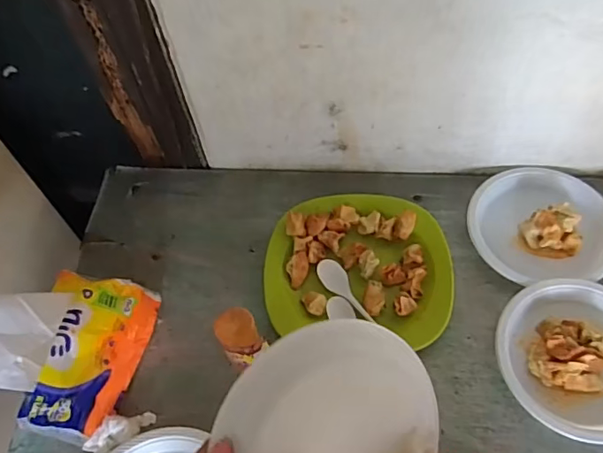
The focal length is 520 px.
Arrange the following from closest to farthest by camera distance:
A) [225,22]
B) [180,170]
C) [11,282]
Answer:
[225,22] → [11,282] → [180,170]

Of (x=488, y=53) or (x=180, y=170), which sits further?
(x=180, y=170)

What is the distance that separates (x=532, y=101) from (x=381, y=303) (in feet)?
1.09

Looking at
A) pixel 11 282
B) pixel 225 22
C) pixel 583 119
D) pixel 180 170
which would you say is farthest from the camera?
pixel 180 170

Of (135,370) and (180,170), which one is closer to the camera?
(135,370)

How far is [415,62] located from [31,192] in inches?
23.33

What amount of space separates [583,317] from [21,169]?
81.9 cm

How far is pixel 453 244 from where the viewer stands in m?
0.74

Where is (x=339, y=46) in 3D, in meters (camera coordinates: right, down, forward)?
(0.046, -0.217, 0.642)

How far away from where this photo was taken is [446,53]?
0.63 meters

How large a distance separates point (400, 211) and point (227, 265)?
26.4 centimetres

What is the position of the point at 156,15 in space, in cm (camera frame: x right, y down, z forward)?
(-16.7, -24.4, 63.0)

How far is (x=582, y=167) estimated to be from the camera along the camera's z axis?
0.78 m

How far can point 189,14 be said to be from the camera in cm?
62.0

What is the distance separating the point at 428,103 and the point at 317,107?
0.493 ft

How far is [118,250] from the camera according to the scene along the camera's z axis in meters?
0.78

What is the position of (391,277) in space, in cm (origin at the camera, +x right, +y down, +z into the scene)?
(12.2, 7.0, 69.9)

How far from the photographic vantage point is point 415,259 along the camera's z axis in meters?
0.71

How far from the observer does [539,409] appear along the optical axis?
0.60 m

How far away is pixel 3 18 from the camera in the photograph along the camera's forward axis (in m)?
0.70

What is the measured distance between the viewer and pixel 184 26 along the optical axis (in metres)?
0.64

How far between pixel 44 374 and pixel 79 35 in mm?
409
